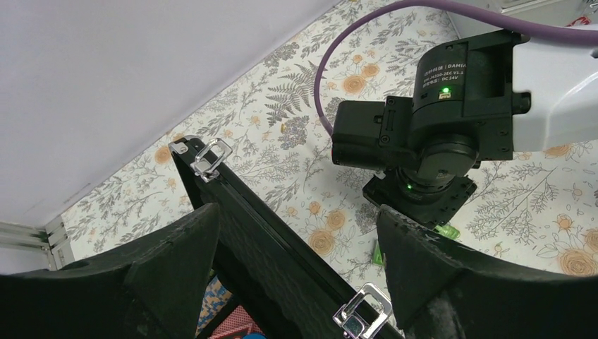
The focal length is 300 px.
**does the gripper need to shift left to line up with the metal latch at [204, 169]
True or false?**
True

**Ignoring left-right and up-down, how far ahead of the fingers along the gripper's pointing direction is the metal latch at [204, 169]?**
98mm

